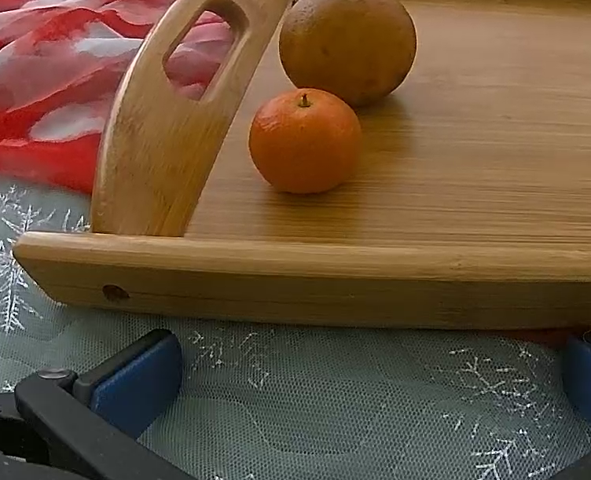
- Guess how far the point at (x=126, y=228) is from the lens. (Unit: mm) Leave out the unit.
= 166
- farther from camera: the point at (x=415, y=87) or the point at (x=501, y=441)?
= point at (x=415, y=87)
- What's the 3D distance the point at (x=415, y=87) to the point at (x=523, y=470), in mm? Leave out the unit.
= 160
- Along the viewing direction, how far away is the point at (x=588, y=393), in mm? Leave out the unit.
= 116
- In three-dimensional space, how far apart are the point at (x=490, y=476) and the point at (x=588, y=393), in mm? Leave out the unit.
= 29
- What is the depth value of the point at (x=523, y=470), in mm? Leave out the unit.
= 117
- Is distance camera to the point at (x=490, y=476) smaller than 200 mm?
= yes
- What depth would a depth sensor at the camera report for the point at (x=369, y=422), in mm? Leave out the unit.
= 132
